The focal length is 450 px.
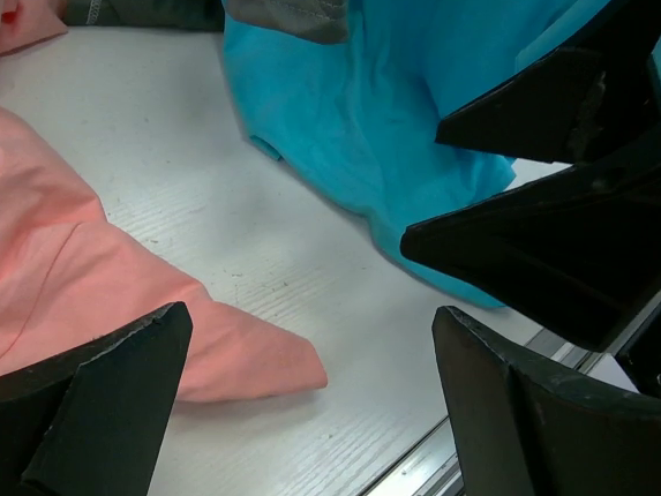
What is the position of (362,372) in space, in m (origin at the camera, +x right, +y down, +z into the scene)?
(0.021, 0.082, 0.298)

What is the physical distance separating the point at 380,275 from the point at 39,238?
217mm

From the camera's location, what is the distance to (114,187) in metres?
0.300

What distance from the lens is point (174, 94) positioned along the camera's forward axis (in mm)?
350

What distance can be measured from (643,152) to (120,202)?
0.928 ft

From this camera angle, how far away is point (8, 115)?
0.264m

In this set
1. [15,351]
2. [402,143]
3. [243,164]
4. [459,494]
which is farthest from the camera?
[402,143]

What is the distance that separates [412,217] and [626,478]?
311mm

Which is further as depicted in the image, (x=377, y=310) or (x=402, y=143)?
(x=402, y=143)

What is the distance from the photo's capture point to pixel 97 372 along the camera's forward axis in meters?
0.091

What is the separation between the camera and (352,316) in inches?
12.35

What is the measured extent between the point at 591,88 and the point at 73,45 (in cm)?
34.7

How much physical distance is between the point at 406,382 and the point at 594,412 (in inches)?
10.03

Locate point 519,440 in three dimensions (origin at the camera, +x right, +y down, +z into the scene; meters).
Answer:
(0.035, 0.035, 0.082)

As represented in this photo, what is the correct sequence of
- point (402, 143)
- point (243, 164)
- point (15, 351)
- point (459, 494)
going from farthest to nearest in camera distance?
point (402, 143) > point (243, 164) > point (459, 494) > point (15, 351)

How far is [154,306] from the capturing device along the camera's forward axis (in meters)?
0.244

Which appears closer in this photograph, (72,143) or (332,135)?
(72,143)

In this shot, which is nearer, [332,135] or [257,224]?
[257,224]

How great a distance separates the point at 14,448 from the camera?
0.067 metres

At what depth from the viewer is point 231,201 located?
1.061 ft

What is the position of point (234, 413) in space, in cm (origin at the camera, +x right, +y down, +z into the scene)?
(-5.6, 9.7, 26.0)

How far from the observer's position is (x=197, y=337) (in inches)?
9.35

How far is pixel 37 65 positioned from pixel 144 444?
1.046 ft
